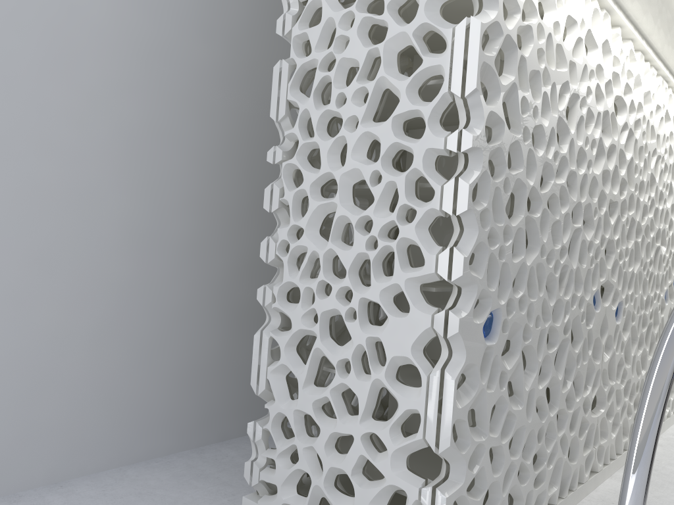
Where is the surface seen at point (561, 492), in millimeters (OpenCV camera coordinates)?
(1377, 1470, 3577)

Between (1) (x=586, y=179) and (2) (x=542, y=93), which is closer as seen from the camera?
(2) (x=542, y=93)

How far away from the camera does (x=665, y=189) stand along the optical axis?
505 centimetres

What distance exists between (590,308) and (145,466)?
3064 millimetres

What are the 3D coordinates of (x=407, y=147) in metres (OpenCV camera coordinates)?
(0.32, -0.48, 2.65)

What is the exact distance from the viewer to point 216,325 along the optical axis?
4307 mm

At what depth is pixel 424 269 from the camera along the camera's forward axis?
8.34 feet

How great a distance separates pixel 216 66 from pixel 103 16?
0.85 m

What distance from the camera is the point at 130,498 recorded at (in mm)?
3347

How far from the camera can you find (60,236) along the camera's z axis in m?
3.41

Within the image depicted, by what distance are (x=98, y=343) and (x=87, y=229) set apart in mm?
710

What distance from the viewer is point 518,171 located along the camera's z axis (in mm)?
2800

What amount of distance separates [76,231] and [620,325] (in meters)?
3.75

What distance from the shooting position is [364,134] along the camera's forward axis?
2.81m

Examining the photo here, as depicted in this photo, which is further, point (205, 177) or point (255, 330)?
point (255, 330)

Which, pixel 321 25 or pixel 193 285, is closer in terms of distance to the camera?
pixel 321 25

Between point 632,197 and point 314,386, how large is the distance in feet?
9.46

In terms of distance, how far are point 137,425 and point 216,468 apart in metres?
0.60

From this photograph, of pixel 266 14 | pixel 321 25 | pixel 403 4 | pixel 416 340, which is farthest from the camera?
pixel 266 14

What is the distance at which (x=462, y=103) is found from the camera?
249 cm

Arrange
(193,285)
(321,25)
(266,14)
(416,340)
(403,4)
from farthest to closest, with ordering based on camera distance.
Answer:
(266,14), (193,285), (321,25), (403,4), (416,340)

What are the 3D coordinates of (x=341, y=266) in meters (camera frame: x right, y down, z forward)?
(0.03, 0.09, 3.74)

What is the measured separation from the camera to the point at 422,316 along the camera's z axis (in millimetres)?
2538
